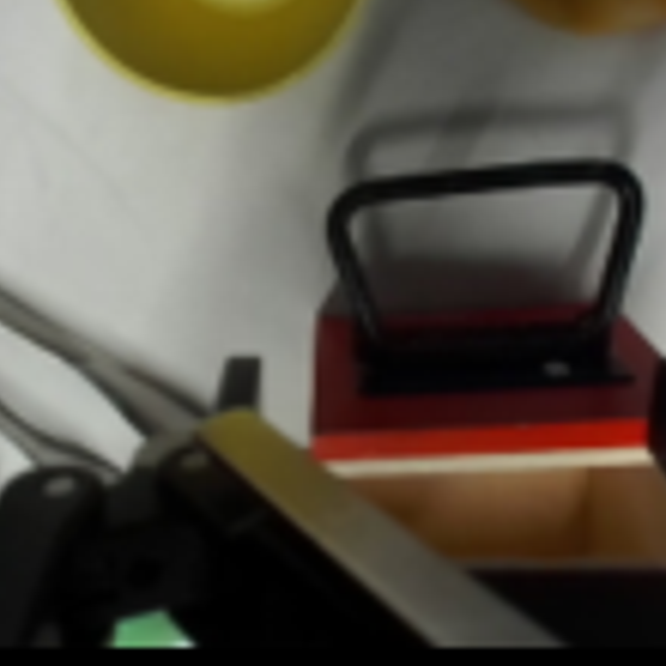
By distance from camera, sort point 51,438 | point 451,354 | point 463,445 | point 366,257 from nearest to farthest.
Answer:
point 463,445 → point 451,354 → point 366,257 → point 51,438

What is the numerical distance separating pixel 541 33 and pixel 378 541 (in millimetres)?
221

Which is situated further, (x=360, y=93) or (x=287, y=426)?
(x=287, y=426)

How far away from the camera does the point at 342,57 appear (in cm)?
25.5

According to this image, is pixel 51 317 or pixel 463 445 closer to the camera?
pixel 463 445

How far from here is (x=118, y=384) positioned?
30.0 cm

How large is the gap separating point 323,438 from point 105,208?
12.9 centimetres

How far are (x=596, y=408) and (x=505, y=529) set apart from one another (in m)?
0.129

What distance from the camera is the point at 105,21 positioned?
0.187m

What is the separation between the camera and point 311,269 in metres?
0.293

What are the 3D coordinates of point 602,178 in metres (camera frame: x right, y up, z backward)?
(0.087, 0.050, -0.235)

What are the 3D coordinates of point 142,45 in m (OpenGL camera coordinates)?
(-0.053, 0.081, -0.197)

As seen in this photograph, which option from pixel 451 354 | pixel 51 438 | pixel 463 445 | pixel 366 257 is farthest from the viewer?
pixel 51 438

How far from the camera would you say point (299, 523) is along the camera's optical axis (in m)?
0.091

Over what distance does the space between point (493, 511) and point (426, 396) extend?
119mm

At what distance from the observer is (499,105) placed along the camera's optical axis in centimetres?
26.4

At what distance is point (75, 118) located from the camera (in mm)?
263

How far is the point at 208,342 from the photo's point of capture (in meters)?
0.307

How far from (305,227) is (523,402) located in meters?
0.106

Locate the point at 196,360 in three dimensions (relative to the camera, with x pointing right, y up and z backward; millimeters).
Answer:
(-58, -11, -311)

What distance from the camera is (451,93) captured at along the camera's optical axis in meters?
0.261

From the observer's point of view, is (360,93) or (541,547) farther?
(541,547)

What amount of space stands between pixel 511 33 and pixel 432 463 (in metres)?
0.151
